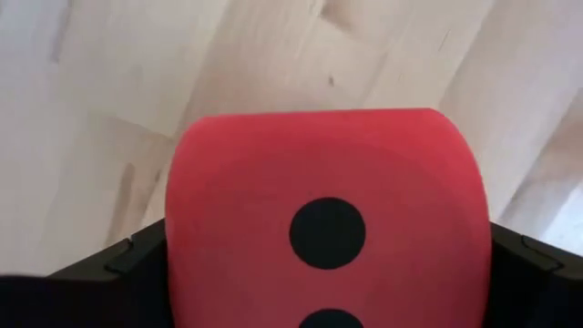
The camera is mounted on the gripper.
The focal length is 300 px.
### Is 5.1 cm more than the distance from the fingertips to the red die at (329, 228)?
Yes

